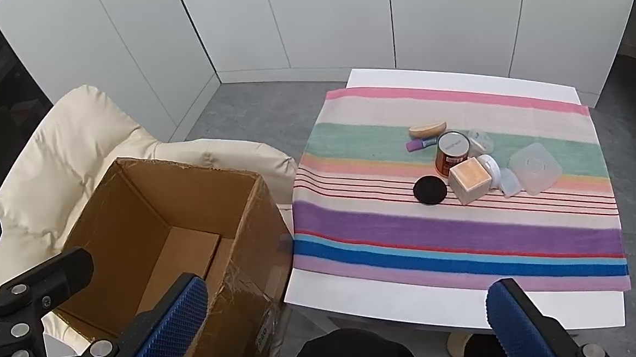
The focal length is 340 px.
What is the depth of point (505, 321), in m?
0.093
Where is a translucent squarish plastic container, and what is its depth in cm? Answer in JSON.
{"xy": [534, 167], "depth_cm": 53.8}
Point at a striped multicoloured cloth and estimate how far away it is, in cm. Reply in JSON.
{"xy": [457, 231], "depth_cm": 49.9}
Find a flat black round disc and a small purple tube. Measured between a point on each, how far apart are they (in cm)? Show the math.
Flat black round disc: pixel (429, 190), depth: about 54.2 cm
Small purple tube: pixel (416, 144), depth: about 59.4 cm
Gap across the image: about 8.1 cm
Depth gap = 59.4 - 54.2 = 5.2 cm
Straight-line distance = sqrt(gap across the image^2 + depth gap^2) = sqrt(8.1^2 + 5.2^2) = 9.6 cm
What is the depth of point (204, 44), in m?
1.406
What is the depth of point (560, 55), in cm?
102.4
